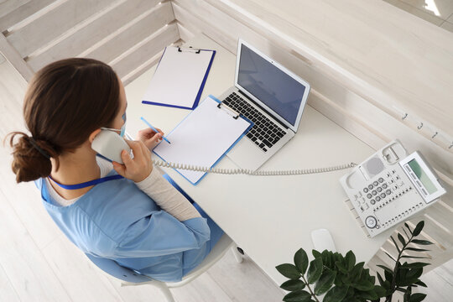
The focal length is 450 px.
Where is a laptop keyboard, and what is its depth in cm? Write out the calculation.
Location: (260, 122)
Edge pixels: (229, 95), (275, 143)
Size in the image = sqrt((275 - 229)^2 + (143 - 95)^2) = 66 px
Physical size ≈ 24.3 cm
Distance from the camera = focal length * physical size / size in the image = 450 * 24.3 / 66 = 165.7 cm
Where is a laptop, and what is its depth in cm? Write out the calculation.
Location: (264, 105)
Edge pixels: (254, 170), (264, 54)
Size in the image = sqrt((264 - 254)^2 + (170 - 54)^2) = 116 px
Physical size ≈ 41.7 cm
Distance from the camera = focal length * physical size / size in the image = 450 * 41.7 / 116 = 161.8 cm
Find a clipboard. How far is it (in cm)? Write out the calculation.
Location: (203, 137)
Edge pixels: (165, 161), (237, 113)
Size in the image = sqrt((237 - 165)^2 + (161 - 113)^2) = 87 px
Physical size ≈ 31.7 cm
Distance from the camera = focal length * physical size / size in the image = 450 * 31.7 / 87 = 164.0 cm
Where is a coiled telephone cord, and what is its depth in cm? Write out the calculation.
Location: (252, 171)
Edge pixels: (153, 163), (354, 166)
Size in the image = sqrt((354 - 153)^2 + (166 - 163)^2) = 201 px
Physical size ≈ 70.1 cm
Distance from the camera = focal length * physical size / size in the image = 450 * 70.1 / 201 = 156.9 cm
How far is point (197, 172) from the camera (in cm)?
157.9
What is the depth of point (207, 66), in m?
1.828
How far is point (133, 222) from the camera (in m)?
1.278
